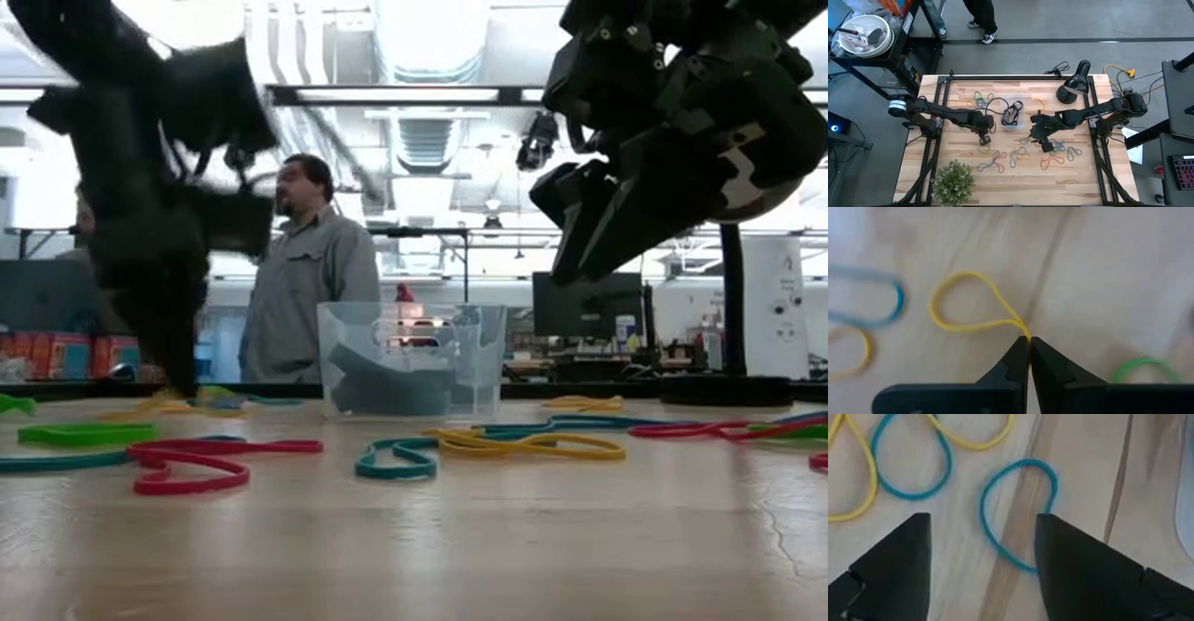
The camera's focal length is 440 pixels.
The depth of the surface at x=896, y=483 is 19.4cm.
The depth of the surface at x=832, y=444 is 19.3cm.
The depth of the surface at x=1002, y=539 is 19.7cm.
